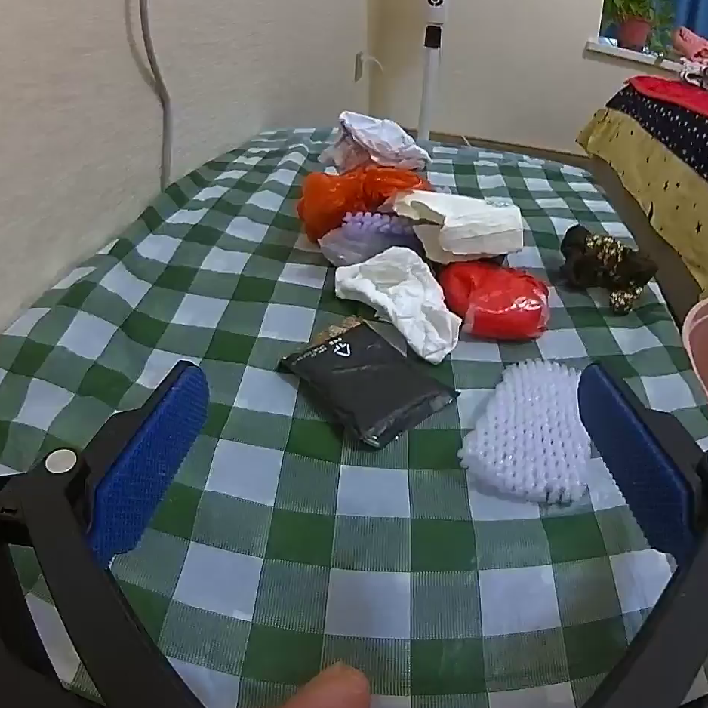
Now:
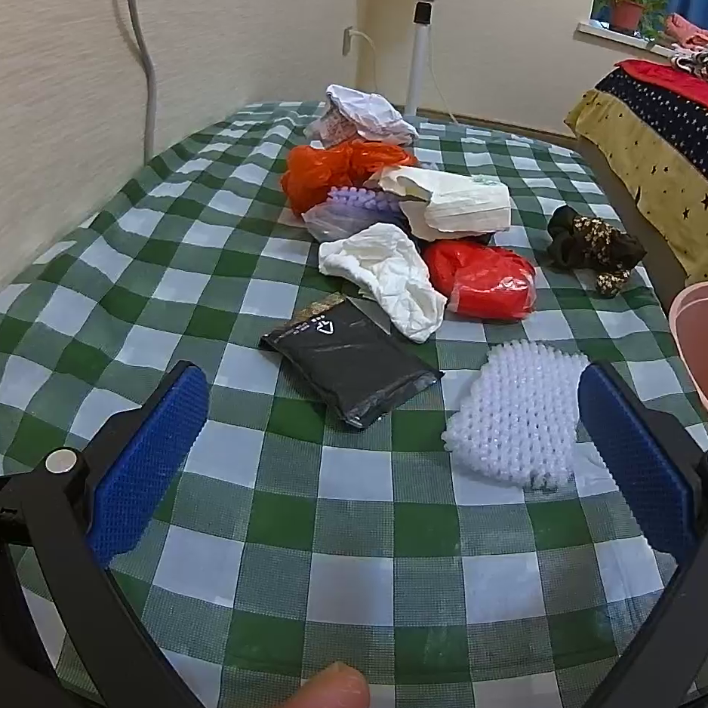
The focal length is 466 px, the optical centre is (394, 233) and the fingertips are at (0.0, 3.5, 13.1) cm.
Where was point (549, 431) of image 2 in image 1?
[563, 446]
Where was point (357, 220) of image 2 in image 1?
[372, 244]
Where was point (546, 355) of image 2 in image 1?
[560, 372]
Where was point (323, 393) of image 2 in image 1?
[340, 413]
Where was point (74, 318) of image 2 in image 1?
[95, 343]
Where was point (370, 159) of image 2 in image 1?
[384, 184]
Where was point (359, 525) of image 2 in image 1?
[376, 541]
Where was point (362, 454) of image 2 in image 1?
[380, 472]
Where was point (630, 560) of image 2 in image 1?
[645, 572]
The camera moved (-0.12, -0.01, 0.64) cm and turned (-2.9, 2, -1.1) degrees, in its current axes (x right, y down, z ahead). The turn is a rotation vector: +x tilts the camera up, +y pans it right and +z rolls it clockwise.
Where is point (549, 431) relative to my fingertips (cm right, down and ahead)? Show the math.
Same point in image 1: (563, 446)
Lens distortion: too large to triangulate
Depth by eye: about 20.5 cm
Right of the camera: about 7.6 cm
Down from the camera: about 9.7 cm
Offset = (right, down, depth) - fingertips = (7.6, 9.7, 20.5) - (0.0, 3.5, 13.1) = (7.6, 6.2, 7.4) cm
If I closed now, would that point be between the fingertips? no
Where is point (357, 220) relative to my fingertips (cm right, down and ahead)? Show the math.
Same point in image 1: (372, 244)
Lens distortion: small
With the camera's turn undone = (372, 244) rotated by (2.9, -2, 1.1) degrees = (356, 220)
Shift in x = 356 - 357 = -1 px, too small to triangulate
Depth by eye: about 32.9 cm
Right of the camera = (x - centre x) * depth / focal length = (357 - 394) * 32.9 / 466 = -2.6 cm
Down from the camera = (y - centre y) * depth / focal length = (220 - 233) * 32.9 / 466 = -0.9 cm
Offset = (right, down, depth) - fingertips = (-2.6, -0.9, 32.9) - (0.0, 3.5, 13.1) = (-2.6, -4.4, 19.8) cm
If I closed now, would that point be between the fingertips? no
